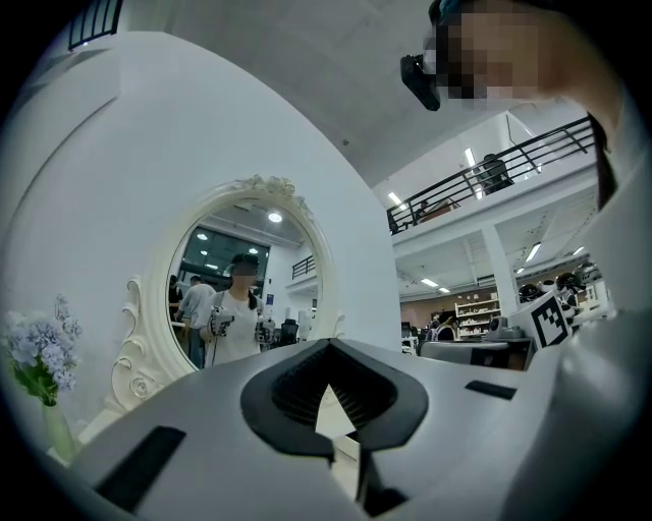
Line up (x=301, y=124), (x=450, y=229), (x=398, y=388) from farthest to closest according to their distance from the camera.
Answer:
(x=450, y=229) → (x=301, y=124) → (x=398, y=388)

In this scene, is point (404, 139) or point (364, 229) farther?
point (404, 139)

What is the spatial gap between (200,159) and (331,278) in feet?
2.023

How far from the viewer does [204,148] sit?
38.4cm

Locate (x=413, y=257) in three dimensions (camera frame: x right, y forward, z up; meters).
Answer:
(1.835, 2.977, 0.086)

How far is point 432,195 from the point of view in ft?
8.852

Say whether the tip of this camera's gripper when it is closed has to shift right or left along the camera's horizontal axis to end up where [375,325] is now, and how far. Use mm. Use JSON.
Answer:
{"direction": "right", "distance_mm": 234}

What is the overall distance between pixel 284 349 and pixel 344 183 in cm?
97.8

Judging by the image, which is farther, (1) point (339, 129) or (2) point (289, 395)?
(1) point (339, 129)

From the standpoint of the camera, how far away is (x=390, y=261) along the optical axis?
1005 millimetres

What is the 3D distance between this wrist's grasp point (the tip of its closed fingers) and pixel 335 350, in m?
0.016

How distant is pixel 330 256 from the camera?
55.6cm

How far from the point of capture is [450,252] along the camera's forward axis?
104.53 inches

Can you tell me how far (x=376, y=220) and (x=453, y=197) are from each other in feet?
9.227

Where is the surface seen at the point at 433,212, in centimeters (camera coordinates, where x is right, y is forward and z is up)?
(210.2, 256.8, 97.7)

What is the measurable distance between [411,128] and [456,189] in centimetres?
176.9

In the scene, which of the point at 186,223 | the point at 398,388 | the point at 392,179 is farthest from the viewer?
the point at 392,179

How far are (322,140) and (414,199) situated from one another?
2.946 meters

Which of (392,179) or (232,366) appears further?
(392,179)

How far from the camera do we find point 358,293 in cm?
66.5

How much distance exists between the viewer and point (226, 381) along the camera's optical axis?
50 millimetres

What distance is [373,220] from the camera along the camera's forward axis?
1002 mm

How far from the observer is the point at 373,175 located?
3.981 metres

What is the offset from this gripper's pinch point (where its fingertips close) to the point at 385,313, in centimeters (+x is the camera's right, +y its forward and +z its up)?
(32.0, 67.8, -23.2)

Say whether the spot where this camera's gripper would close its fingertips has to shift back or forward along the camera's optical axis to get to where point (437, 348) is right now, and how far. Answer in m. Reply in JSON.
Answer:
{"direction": "forward", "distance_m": 0.033}

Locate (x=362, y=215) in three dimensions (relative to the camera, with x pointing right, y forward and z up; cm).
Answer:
(22.3, 90.4, 28.7)

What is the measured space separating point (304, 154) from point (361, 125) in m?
3.586
